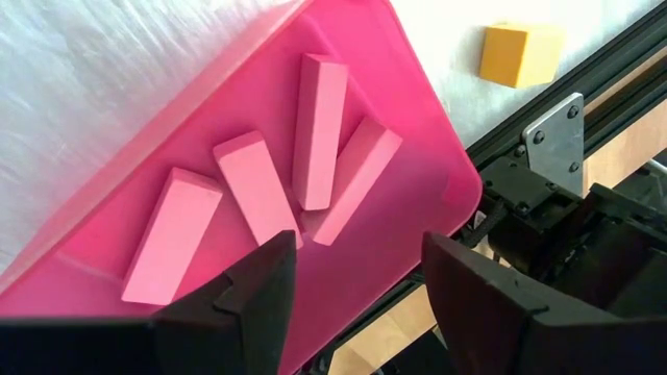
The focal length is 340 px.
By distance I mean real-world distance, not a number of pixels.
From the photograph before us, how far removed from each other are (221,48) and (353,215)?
119 mm

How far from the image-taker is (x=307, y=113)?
0.536 feet

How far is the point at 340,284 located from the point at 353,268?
0.040 ft

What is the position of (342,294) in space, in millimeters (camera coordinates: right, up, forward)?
(5, -59, 187)

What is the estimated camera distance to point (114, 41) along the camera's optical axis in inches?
5.35

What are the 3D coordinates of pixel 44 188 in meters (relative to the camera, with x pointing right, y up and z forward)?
(-0.131, 0.000, 0.151)

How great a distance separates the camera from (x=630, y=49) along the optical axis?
23.4 cm

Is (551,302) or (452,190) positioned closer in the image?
(551,302)

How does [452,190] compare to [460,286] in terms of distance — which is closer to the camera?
[460,286]

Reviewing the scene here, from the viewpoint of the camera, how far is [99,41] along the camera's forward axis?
13.4cm

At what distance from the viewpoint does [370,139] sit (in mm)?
184

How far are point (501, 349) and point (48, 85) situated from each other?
17.9 cm

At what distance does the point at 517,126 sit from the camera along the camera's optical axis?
23.0 cm

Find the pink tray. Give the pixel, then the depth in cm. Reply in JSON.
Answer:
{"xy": [423, 104], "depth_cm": 13.6}

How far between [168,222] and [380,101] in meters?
0.121

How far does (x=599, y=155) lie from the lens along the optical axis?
12.22 inches

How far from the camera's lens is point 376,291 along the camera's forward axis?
0.572 ft

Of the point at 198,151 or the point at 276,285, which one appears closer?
the point at 276,285
